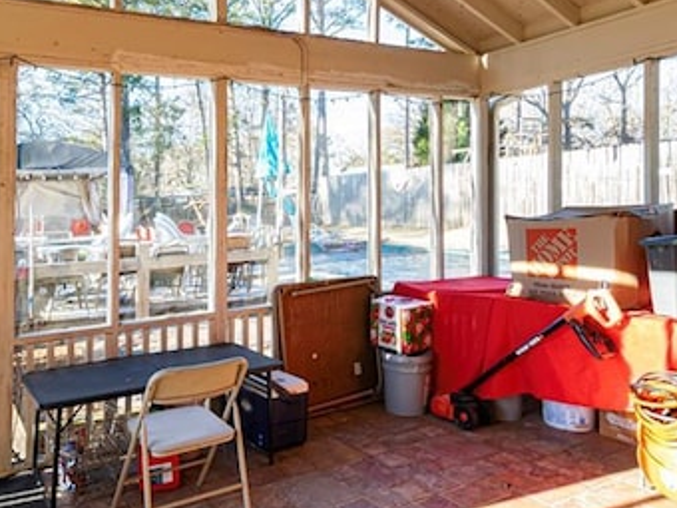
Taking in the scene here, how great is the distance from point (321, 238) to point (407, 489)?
1975 mm

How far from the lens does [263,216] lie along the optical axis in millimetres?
4471

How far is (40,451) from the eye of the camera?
3.49 m

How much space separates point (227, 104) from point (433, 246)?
2.31 m

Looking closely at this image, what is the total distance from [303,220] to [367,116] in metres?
1.08

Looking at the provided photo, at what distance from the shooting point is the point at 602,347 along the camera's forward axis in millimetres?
3963

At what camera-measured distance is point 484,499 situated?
3425mm

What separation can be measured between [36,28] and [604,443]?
4.38 metres

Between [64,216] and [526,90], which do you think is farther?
[526,90]

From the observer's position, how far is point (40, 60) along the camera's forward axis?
3334mm

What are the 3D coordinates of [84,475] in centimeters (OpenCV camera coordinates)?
(-147, 127, 337)

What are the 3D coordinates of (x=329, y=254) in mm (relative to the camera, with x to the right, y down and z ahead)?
(-100, -9, 4865)

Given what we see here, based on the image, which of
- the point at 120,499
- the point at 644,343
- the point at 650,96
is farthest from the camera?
the point at 650,96

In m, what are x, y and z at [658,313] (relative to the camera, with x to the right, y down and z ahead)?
(1.80, 0.33, 3.89)

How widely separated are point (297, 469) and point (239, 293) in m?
1.31

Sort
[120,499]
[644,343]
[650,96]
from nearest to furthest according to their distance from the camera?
[120,499] → [644,343] → [650,96]

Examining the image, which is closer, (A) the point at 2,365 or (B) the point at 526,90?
(A) the point at 2,365

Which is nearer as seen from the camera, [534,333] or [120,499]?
[120,499]

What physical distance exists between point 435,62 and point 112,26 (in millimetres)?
2852

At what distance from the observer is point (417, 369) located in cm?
454

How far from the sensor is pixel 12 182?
327 cm

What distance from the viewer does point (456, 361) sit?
456 cm

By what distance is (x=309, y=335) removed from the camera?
4.57 meters
